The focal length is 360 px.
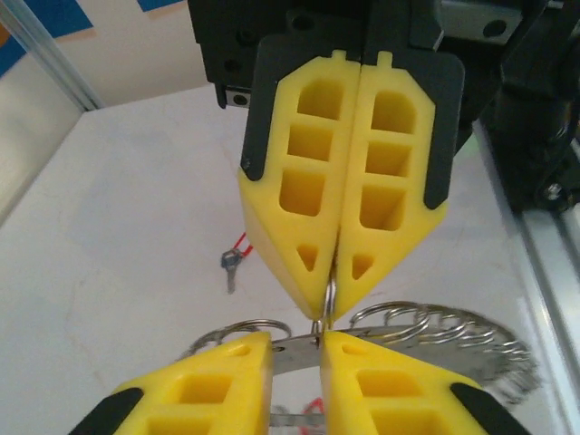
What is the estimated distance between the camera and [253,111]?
0.292ft

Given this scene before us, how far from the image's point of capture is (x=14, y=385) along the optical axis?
373 millimetres

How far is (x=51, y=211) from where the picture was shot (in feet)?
1.83

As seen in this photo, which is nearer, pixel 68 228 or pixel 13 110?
pixel 68 228

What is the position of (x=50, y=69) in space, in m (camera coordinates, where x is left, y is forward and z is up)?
(0.490, 0.720, 0.301)

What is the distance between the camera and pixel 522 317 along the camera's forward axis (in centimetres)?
27.8

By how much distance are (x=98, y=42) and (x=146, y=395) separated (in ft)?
2.69

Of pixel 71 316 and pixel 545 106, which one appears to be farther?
pixel 71 316

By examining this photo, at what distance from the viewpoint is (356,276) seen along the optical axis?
8.7 cm

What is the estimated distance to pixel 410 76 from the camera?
0.09m

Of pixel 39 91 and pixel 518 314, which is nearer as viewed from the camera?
pixel 518 314

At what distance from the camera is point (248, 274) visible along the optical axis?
378mm

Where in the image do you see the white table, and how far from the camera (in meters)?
(128,236), 0.471 meters

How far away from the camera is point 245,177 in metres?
0.09

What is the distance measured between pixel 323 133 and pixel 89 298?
0.43 meters

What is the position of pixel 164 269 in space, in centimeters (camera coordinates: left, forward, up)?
(14.7, 41.6, -6.2)

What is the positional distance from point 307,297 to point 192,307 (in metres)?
0.32

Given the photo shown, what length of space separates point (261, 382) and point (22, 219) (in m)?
0.66
